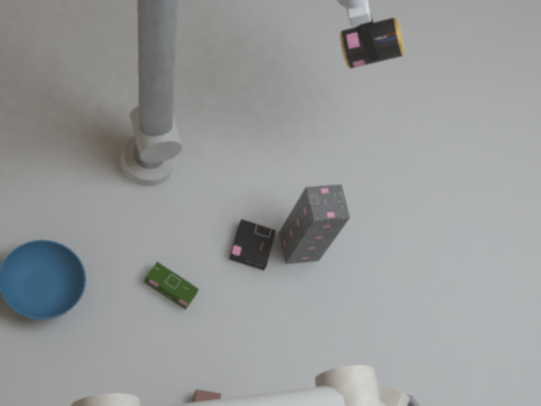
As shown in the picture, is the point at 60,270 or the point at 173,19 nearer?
the point at 173,19

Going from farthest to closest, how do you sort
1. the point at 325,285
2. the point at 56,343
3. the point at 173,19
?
the point at 325,285 > the point at 56,343 > the point at 173,19

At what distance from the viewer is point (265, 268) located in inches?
79.49

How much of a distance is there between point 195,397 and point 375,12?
106.9 cm

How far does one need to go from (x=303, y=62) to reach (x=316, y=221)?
1.803 ft

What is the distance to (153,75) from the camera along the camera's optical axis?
1718 mm

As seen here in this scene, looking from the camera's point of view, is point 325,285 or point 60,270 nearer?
point 60,270

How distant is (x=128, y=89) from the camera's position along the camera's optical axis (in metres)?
2.145

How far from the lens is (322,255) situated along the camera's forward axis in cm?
204.7

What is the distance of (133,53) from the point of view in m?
2.188

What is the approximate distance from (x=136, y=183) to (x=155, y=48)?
0.467 meters

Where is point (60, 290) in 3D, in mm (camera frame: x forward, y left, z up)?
(1902, 399, -166)

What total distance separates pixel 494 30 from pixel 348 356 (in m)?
0.969

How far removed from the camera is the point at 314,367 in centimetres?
196.3

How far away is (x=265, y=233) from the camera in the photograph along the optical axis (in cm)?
203.9

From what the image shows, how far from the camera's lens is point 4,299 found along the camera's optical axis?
5.981 ft

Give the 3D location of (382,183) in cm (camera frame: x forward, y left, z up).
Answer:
(219.5, -24.6, 4.2)
